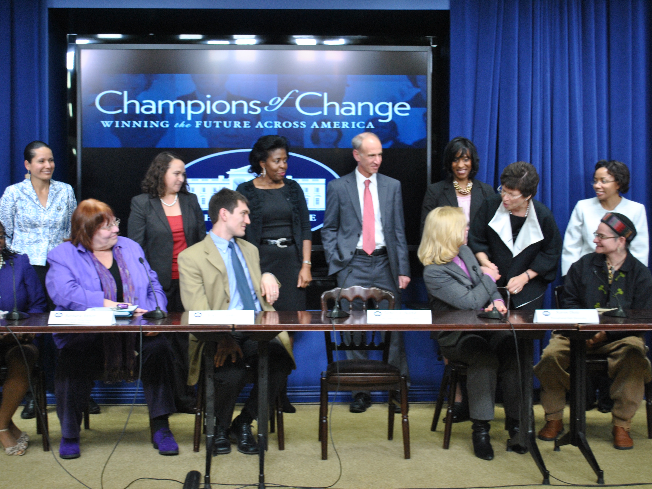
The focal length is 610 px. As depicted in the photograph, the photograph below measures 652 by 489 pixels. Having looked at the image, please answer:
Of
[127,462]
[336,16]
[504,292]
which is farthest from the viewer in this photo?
[336,16]

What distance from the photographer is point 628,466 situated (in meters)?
2.75

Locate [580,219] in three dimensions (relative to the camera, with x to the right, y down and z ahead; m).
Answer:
(1.64, -0.16, 3.94)

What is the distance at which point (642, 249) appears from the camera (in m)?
3.84

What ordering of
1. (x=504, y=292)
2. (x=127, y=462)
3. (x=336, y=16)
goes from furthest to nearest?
(x=336, y=16)
(x=504, y=292)
(x=127, y=462)

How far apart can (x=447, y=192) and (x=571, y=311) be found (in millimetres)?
1443

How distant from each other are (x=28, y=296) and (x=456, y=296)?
221 centimetres

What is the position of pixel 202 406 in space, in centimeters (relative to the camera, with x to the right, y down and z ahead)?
(-61, 80, 300)

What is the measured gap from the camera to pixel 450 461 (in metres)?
2.81

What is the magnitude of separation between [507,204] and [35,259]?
2.80 m

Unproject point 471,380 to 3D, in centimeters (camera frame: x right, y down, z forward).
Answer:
(69, 64, 289)

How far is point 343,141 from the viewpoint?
4260 millimetres

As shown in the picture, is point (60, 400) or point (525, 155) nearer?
point (60, 400)

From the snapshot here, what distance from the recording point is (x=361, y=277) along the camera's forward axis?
12.2 ft

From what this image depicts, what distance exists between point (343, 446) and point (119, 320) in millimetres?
1266

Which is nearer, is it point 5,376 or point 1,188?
point 5,376

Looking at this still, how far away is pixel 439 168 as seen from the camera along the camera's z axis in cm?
433

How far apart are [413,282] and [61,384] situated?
238 centimetres

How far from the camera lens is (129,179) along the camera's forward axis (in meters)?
4.19

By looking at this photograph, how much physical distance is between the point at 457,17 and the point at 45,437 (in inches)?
140

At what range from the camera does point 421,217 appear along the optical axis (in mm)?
3912

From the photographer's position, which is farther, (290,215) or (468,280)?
(290,215)

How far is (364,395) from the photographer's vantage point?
3789mm
